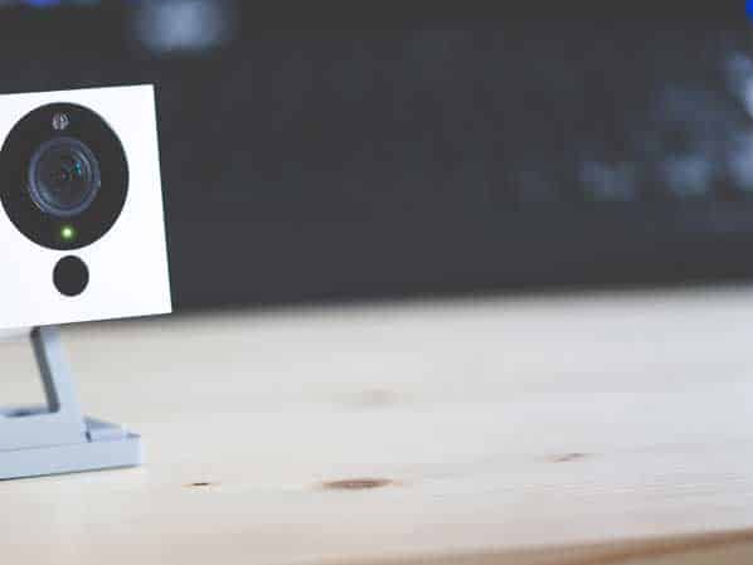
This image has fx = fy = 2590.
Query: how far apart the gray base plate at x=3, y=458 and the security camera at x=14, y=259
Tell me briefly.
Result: roughly 3.8 centimeters
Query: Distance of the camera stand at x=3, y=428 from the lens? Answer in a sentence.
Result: It's about 49.2 centimeters away.
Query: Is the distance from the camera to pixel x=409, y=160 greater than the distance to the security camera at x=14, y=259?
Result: Yes.
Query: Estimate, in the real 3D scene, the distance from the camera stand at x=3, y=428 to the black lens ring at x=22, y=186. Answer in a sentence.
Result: I get 4.7 centimeters.
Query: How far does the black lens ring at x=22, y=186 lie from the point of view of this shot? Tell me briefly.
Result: Roughly 48.5 centimeters from the viewpoint.
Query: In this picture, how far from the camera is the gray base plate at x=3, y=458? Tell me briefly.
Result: About 48.7 centimeters from the camera.
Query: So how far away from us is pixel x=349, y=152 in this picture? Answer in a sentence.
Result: It's about 71.9 centimeters away.
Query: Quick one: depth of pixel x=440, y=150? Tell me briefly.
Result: 73.2 centimeters, roughly.
